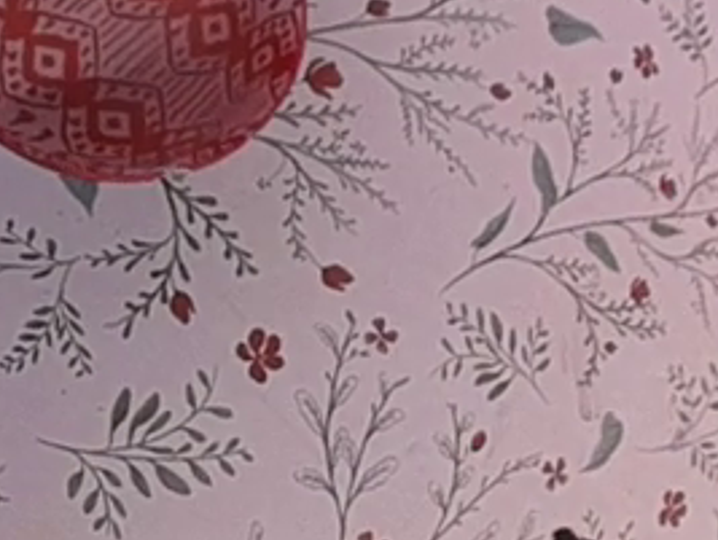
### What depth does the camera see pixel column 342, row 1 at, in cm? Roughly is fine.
35 cm.

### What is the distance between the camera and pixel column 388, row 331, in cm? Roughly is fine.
33 cm.

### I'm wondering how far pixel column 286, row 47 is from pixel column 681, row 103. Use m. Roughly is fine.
0.23 m.

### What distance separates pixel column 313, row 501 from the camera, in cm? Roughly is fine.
30 cm.

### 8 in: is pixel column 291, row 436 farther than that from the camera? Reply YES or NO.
YES.

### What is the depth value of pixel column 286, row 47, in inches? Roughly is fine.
11 in.

